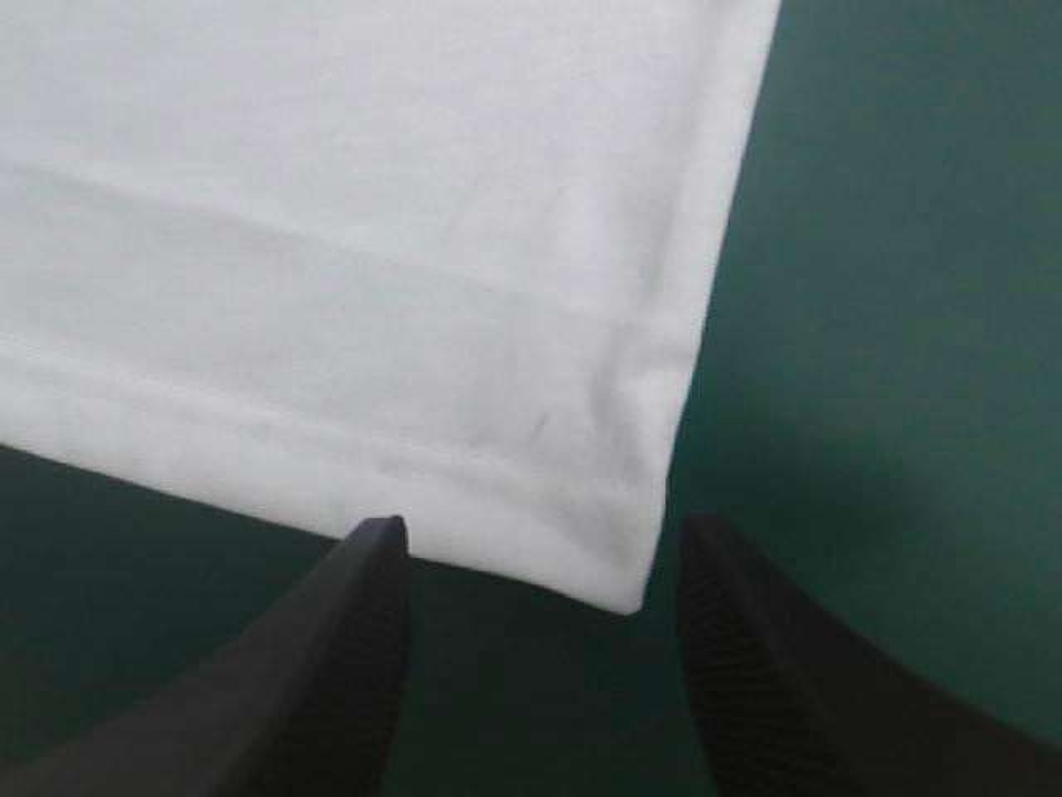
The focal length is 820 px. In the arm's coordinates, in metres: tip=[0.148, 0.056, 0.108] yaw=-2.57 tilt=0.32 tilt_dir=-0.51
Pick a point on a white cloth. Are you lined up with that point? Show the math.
White cloth: at (349, 261)
Where the gripper would land: (561, 519)
Error right in the picture ≈ -0.043 m
Error up in the picture ≈ 0.046 m
Picture right, in the arm's axes = (cos(yaw), sin(yaw)) = (cos(-2.57), sin(-2.57)) = (-0.841, -0.541)
Picture up, in the arm's axes = (-sin(yaw), cos(yaw)) = (0.541, -0.841)
Move = error right * picture right + error up * picture up = -0.043 * (-0.841, -0.541) + 0.046 * (0.541, -0.841) = (0.061, -0.015) m
Goal = tip + move = (0.148, 0.056) + (0.061, -0.015) = (0.209, 0.041) m
Distance to move = sqrt(0.061^2 + (-0.015)^2) = 0.063 m
Lined up (within 0.02 m)? 0.063 >= 0.02, so no
